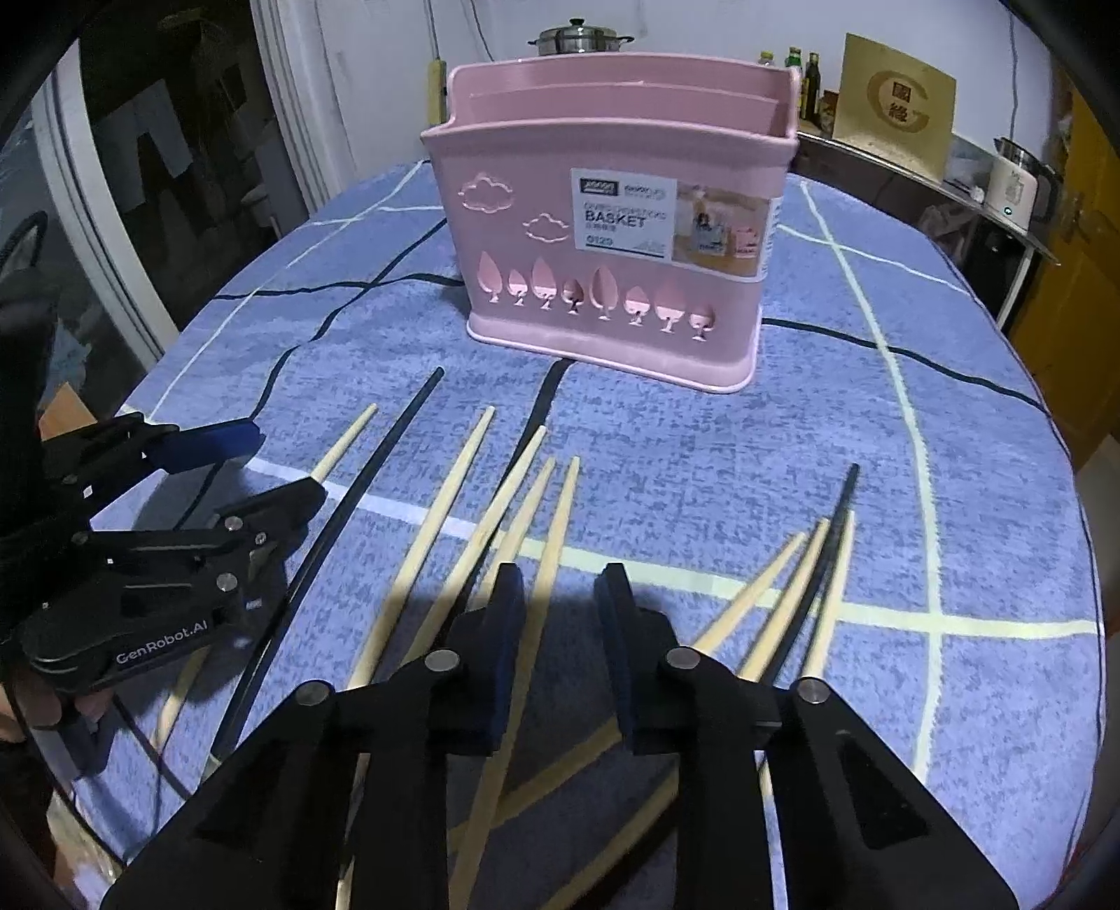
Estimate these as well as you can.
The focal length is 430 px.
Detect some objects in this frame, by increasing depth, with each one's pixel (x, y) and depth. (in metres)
- wooden chopstick: [813, 664]; 0.105 m
- black chopstick: [823, 570]; 0.122 m
- wooden chopstick: [425, 638]; 0.123 m
- pink plastic basket: [618, 210]; 0.133 m
- wooden chopstick: [510, 544]; 0.142 m

